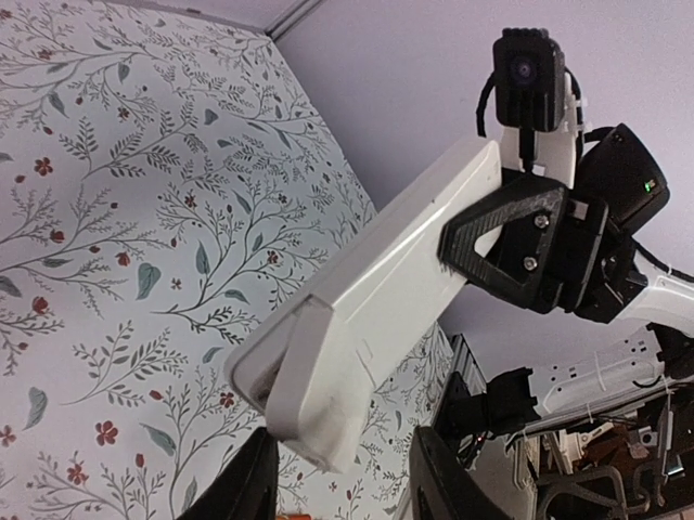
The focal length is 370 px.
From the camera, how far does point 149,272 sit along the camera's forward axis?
0.27m

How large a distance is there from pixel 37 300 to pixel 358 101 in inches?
24.45

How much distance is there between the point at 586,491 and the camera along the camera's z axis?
4.048ft

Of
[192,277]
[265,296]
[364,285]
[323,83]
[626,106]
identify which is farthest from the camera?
[323,83]

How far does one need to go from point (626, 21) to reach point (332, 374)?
710mm

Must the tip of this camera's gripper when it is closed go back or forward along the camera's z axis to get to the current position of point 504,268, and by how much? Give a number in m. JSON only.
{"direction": "forward", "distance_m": 0.076}

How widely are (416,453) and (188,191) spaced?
317 mm

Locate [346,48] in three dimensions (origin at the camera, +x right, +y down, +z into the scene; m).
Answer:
(0.005, -0.398, 0.640)

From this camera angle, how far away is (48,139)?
0.731 ft

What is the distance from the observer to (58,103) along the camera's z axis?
0.779 ft

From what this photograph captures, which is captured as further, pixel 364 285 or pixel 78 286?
pixel 78 286

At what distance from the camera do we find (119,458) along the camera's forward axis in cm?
18.5

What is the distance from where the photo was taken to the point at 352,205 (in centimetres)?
58.5

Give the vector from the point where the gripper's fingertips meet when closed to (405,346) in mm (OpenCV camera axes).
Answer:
(23, -17, 45)

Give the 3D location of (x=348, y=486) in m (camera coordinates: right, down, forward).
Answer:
(0.005, 0.237, 0.326)

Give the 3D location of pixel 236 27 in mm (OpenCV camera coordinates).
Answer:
(-184, -391, 538)

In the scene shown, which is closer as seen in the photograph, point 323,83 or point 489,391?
point 489,391

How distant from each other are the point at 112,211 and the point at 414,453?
0.912ft

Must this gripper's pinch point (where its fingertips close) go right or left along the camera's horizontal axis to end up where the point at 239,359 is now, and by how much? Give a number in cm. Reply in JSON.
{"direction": "left", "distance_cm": 2.9}

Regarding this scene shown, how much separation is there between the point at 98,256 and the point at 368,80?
57.2 centimetres

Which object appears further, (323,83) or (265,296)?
(323,83)

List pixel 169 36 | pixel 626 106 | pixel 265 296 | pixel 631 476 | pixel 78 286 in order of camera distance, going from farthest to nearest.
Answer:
pixel 631 476
pixel 626 106
pixel 169 36
pixel 265 296
pixel 78 286

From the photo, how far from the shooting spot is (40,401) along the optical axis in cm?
16.0

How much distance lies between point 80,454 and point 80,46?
37.0 centimetres

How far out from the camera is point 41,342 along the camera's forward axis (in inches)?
6.94

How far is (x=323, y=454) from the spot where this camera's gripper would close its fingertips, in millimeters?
7

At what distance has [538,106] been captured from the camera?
160 millimetres
